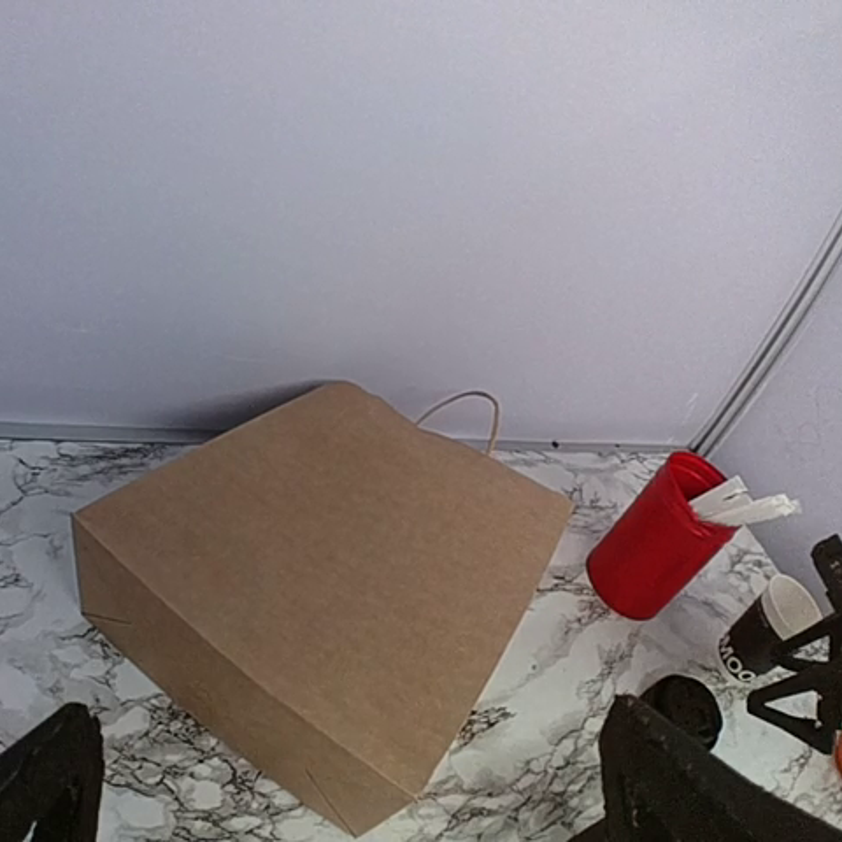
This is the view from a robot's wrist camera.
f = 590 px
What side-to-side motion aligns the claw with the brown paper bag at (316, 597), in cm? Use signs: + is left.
1.8
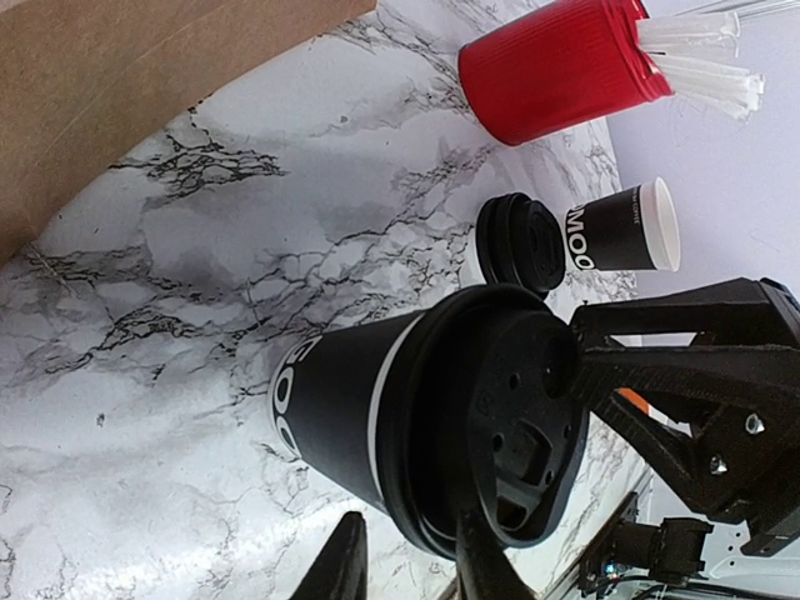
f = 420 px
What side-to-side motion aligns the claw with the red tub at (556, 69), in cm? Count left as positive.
-10.7
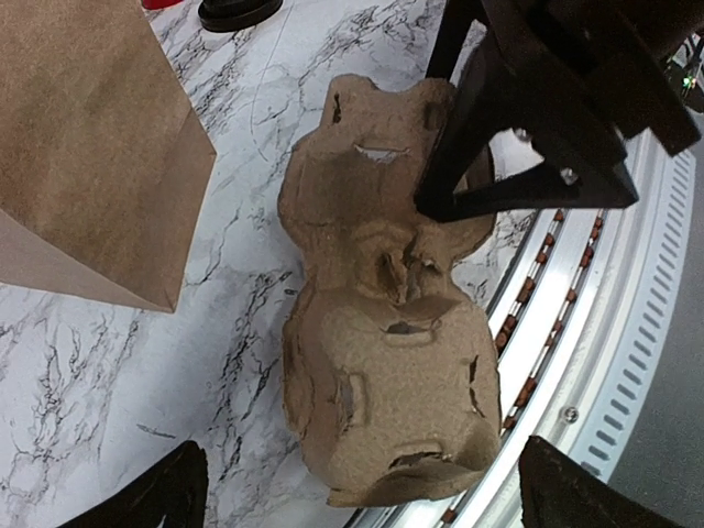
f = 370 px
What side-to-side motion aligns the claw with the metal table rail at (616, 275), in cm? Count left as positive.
-17.3
